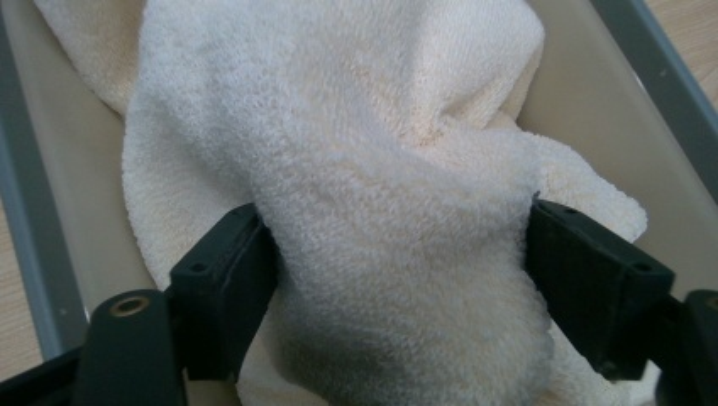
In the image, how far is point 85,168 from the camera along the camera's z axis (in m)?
0.115

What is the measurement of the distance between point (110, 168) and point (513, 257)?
0.433 feet

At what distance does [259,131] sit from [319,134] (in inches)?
0.50

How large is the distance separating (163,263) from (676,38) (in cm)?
30.5

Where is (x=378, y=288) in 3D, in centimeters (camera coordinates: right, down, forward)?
(0.4, 1.8, 7.7)

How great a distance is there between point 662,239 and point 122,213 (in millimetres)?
184

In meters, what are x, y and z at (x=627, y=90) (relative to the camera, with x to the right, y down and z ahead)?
(0.097, -0.041, 0.132)

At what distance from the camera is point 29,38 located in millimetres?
113

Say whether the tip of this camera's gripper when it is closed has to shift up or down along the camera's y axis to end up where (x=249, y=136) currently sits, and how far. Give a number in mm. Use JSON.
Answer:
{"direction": "up", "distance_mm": 22}

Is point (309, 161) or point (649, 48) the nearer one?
point (309, 161)

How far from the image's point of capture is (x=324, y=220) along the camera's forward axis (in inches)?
3.03

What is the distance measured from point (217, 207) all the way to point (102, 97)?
8.0cm

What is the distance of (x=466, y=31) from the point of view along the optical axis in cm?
10.7

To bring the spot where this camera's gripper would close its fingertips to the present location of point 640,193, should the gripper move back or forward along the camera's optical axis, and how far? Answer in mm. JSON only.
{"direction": "forward", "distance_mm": 24}

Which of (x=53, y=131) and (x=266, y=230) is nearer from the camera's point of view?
(x=266, y=230)

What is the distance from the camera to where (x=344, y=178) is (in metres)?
0.076

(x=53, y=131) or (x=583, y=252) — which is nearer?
(x=583, y=252)

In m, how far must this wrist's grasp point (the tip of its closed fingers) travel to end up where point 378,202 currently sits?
0.038

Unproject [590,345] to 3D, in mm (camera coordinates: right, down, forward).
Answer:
(46, 29, 73)

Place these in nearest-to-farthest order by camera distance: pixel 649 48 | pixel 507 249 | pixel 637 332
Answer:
pixel 637 332 < pixel 507 249 < pixel 649 48

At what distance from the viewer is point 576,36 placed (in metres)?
0.142

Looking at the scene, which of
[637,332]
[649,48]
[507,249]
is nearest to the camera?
[637,332]

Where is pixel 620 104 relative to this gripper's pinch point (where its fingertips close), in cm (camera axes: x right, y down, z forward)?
(8.8, -4.4, 2.2)

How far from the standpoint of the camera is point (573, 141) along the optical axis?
15.8cm

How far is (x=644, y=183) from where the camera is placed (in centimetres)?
13.5

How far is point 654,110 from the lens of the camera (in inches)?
4.94
